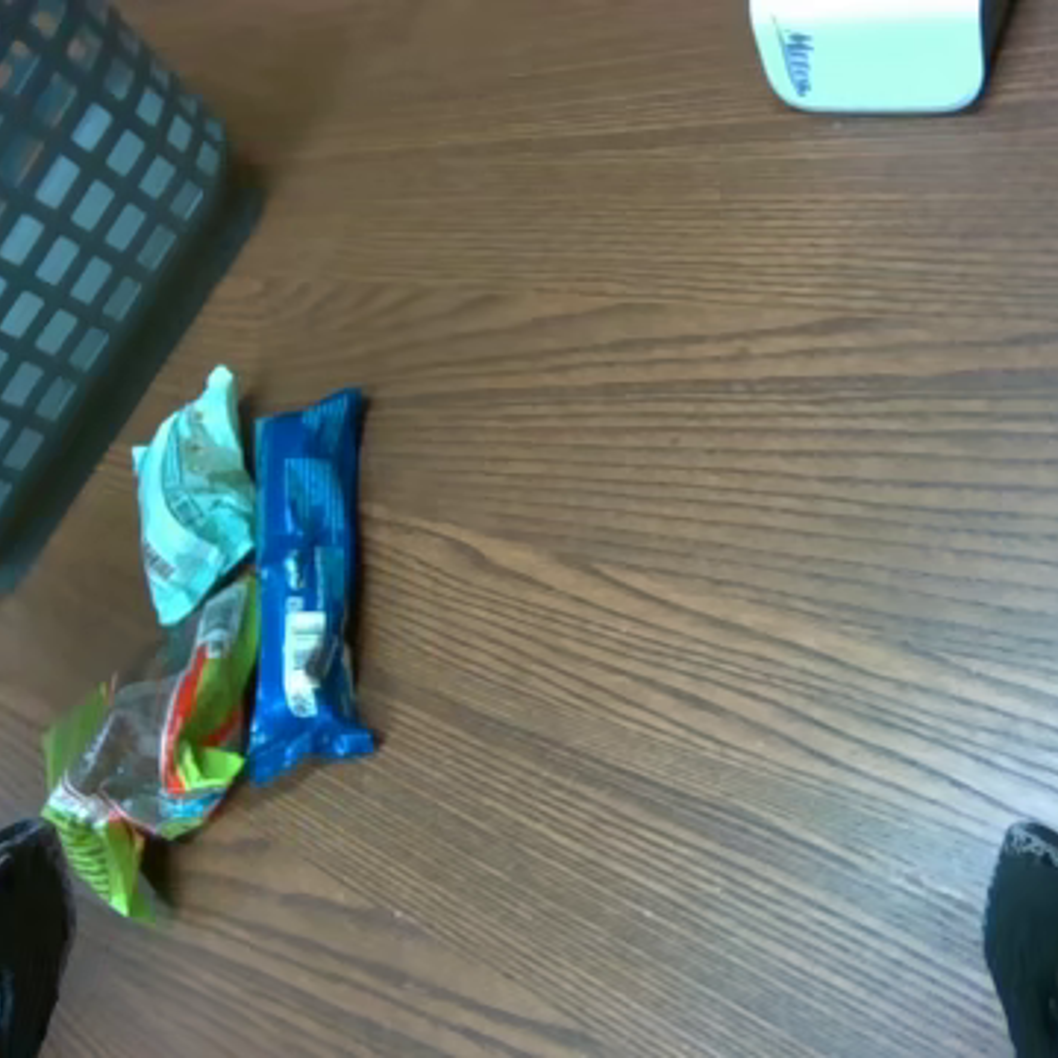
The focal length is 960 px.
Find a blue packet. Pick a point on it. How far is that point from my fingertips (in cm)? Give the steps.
Where the fingertips would meet: pixel (521, 873), depth ≈ 9.5 cm
Blue packet: pixel (307, 724), depth ≈ 40.9 cm
Forward = object depth - fingertip depth = 40.9 - 9.5 = 31.4 cm
Right of the fingertips ≈ -9.3 cm
Down from the fingertips ≈ 5.1 cm
Distance = √(forward² + right² + down²) = √(31.4² + (-9.3)² + 5.1²) = 33.1 cm
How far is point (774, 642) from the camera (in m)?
0.346
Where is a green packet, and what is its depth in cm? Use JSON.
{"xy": [142, 762], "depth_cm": 42.0}
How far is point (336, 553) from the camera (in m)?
0.447
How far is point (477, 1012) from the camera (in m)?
0.359
